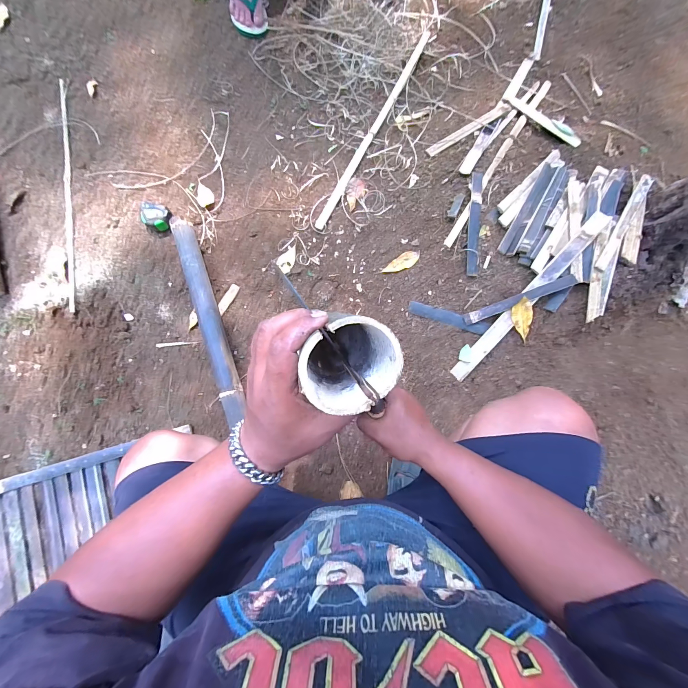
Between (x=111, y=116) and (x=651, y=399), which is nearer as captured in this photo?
(x=651, y=399)

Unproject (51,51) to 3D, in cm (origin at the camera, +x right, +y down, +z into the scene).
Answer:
(-85.7, -85.9, 90.5)

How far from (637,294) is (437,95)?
0.736 m

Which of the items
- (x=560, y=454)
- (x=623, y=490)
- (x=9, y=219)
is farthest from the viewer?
(x=9, y=219)

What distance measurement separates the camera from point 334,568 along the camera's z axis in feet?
0.852

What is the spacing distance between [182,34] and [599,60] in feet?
4.070

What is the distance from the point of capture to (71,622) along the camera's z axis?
214 millimetres

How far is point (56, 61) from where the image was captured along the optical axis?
900 mm

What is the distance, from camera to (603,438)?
747 millimetres

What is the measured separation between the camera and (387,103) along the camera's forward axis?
2.867 ft

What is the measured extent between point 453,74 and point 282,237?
69.0 centimetres

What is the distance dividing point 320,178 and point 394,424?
2.452 ft

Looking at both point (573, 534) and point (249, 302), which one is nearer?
point (573, 534)

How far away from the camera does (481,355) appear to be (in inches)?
29.66

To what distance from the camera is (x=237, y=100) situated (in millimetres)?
901

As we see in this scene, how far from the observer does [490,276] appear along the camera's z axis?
756 mm

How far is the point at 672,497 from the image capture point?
726 millimetres

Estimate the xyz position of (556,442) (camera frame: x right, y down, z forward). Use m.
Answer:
(0.273, 0.127, 0.398)

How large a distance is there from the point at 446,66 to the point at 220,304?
0.937 meters

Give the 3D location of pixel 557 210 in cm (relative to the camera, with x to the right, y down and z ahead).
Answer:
(50.3, -31.5, 72.5)

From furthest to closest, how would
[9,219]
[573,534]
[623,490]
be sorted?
[9,219] → [623,490] → [573,534]

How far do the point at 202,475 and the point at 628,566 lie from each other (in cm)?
37.0

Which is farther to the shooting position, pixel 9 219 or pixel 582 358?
pixel 9 219
